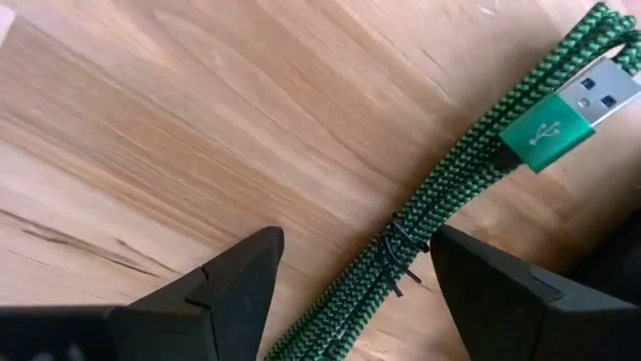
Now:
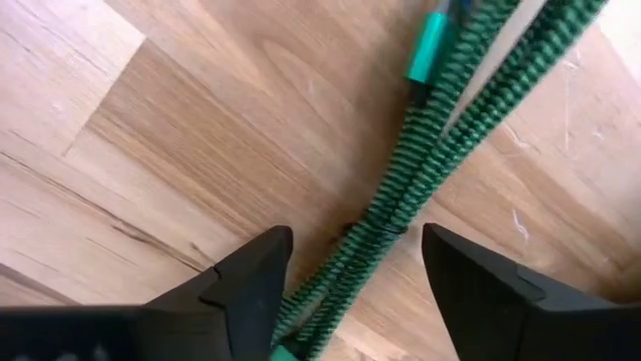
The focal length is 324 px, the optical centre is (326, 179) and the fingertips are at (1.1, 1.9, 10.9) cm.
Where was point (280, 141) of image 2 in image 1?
[194, 120]
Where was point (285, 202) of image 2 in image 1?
[213, 185]
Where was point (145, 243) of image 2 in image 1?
[65, 244]
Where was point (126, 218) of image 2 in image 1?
[37, 219]
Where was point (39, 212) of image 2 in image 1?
out of view
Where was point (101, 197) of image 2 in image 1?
[2, 199]
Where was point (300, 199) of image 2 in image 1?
[228, 180]
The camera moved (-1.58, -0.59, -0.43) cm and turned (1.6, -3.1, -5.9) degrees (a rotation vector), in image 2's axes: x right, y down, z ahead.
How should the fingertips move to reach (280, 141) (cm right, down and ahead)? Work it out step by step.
Match in image 1: (194, 120)
Lens distortion: small
With the camera's turn undone = (194, 120) rotated by (-1.6, 3.1, 5.9) degrees = (221, 118)
Parallax in x = 221 - 280 = -59 px
Pixels from centre = 221 - 326 = -105 px
Depth = (focal length * move right - pixels from centre * move ahead) / parallax = (324 * (-1.58) - (-105) * (-0.43)) / (-59) = (-511.92 - 45.15) / (-59) = -557.07 / (-59) = 9.4 cm
Right of the camera = (x - centre x) * depth / focal length = (280 - 326) * 9.4 / 324 = -1.3 cm
Down from the camera = (y - centre y) * depth / focal length = (141 - 179) * 9.4 / 324 = -1.1 cm
Offset = (right, down, depth) - fingertips = (-1.3, -1.1, 9.4) - (1.1, 1.9, 10.9) = (-2.4, -3.0, -1.5) cm
Between the fingers? no
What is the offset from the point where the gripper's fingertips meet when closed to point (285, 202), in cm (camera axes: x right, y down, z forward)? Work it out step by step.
Match in image 1: (213, 185)
Lens distortion: small
With the camera's turn undone = (213, 185) rotated by (-1.6, 3.1, 5.9) degrees = (232, 183)
Parallax in x = 232 - 285 = -53 px
Pixels from centre = 232 - 326 = -94 px
Depth = (focal length * move right - pixels from centre * move ahead) / parallax = (324 * (-1.58) - (-94) * (-0.43)) / (-53) = (-511.92 - 40.42) / (-53) = -552.34 / (-53) = 10.4 cm
Right of the camera = (x - centre x) * depth / focal length = (285 - 326) * 10.4 / 324 = -1.3 cm
Down from the camera = (y - centre y) * depth / focal length = (202 - 179) * 10.4 / 324 = 0.7 cm
Offset = (right, down, depth) - fingertips = (-1.3, 0.7, 10.4) - (1.1, 1.9, 10.9) = (-2.4, -1.2, -0.5) cm
Between the fingers? maybe
